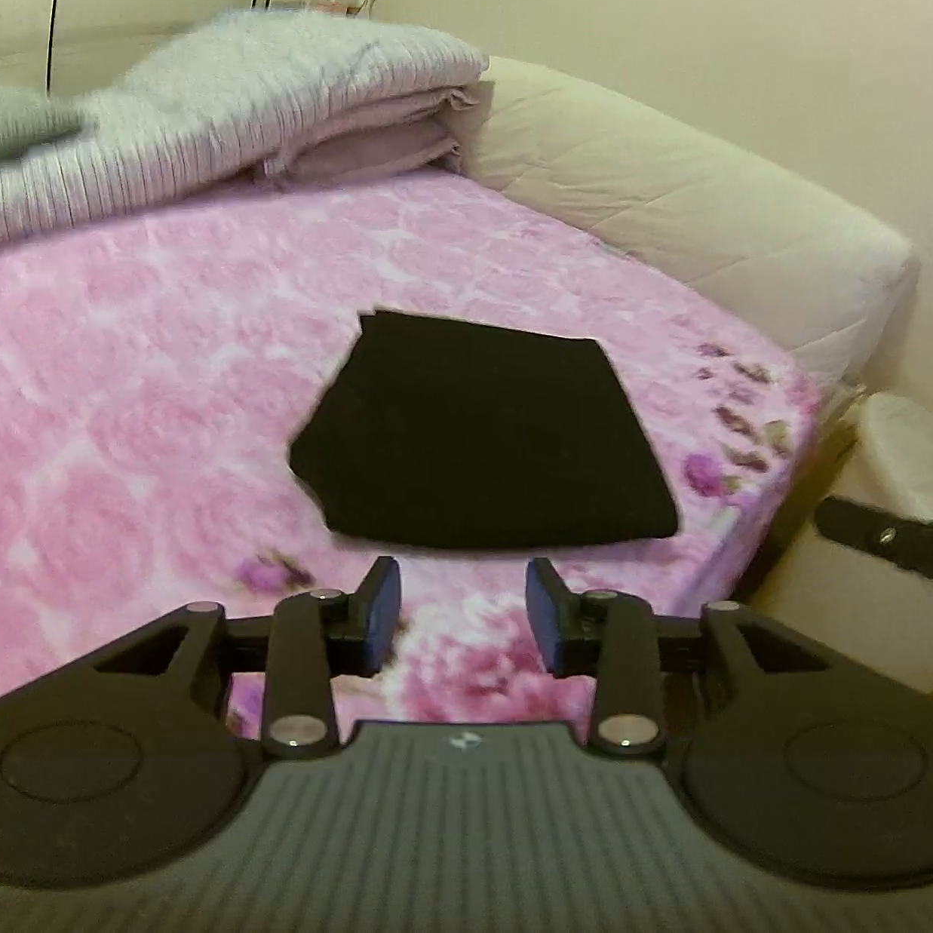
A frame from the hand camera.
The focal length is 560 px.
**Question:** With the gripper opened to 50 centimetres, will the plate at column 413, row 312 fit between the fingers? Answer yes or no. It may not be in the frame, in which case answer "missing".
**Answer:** missing

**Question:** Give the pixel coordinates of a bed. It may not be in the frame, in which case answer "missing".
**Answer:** column 98, row 421

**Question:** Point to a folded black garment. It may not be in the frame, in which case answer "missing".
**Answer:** column 486, row 436

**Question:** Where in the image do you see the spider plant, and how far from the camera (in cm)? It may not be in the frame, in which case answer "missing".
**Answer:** missing

